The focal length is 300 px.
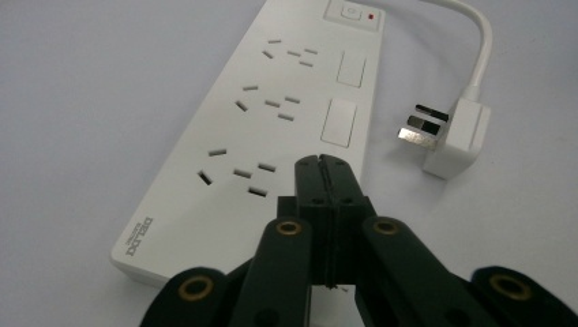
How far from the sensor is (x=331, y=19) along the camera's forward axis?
0.650 ft

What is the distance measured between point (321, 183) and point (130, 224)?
0.07 m

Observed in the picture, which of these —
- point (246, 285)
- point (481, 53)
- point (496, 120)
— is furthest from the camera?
point (496, 120)

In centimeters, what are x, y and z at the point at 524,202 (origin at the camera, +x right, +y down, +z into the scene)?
(13.1, 2.2, 16.4)

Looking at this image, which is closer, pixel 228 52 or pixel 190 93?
pixel 190 93

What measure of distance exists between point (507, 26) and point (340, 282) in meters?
0.30

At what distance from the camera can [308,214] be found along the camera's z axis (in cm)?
7.9

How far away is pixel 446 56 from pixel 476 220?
0.460ft

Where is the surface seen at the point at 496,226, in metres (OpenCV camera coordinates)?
(0.109, 0.033, 0.154)

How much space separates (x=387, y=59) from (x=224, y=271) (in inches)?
7.58

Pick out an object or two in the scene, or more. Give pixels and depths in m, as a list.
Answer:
- white plastic power strip (273,116): 0.147 m

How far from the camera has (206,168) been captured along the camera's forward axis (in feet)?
0.42

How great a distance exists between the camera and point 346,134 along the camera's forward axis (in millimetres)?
146

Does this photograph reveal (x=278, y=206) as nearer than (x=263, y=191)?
Yes

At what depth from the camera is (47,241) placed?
0.13 meters

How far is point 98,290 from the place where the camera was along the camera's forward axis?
12.0 centimetres

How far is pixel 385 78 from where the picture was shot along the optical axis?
21.0 centimetres

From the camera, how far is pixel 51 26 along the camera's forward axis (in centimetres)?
20.5
